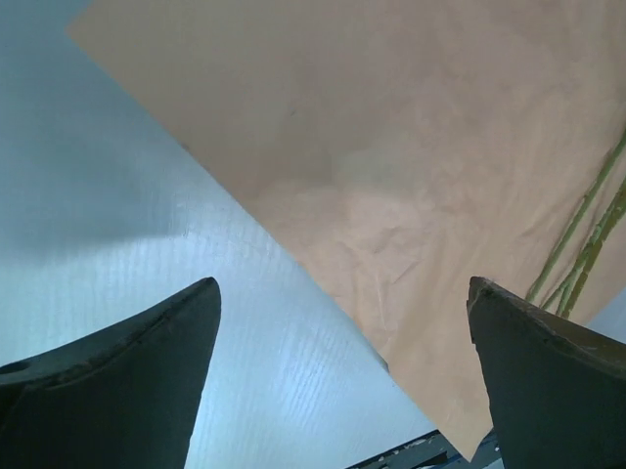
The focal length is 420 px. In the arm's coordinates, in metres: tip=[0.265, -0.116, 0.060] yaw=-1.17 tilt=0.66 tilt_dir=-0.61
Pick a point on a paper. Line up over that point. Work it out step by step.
Paper: at (404, 124)
Where the gripper would land: (282, 228)
Offset right in the image ≈ 0.048 m
Offset up in the image ≈ 0.042 m
Image right, in the arm's axes = (cos(yaw), sin(yaw)) = (cos(-1.17), sin(-1.17)) = (0.390, -0.921)
Image up, in the arm's axes = (-sin(yaw), cos(yaw)) = (0.921, 0.390)
Move = offset right × image right + offset up × image up = 0.048 × (0.390, -0.921) + 0.042 × (0.921, 0.390) = (0.057, -0.028) m
New position = tip + move = (0.265, -0.116) + (0.057, -0.028) = (0.322, -0.144) m
Length of the move = √(0.057² + (-0.028)²) = 0.064 m
Lined up before the move (within 0.02 m)? 0.064 ≥ 0.02, so no
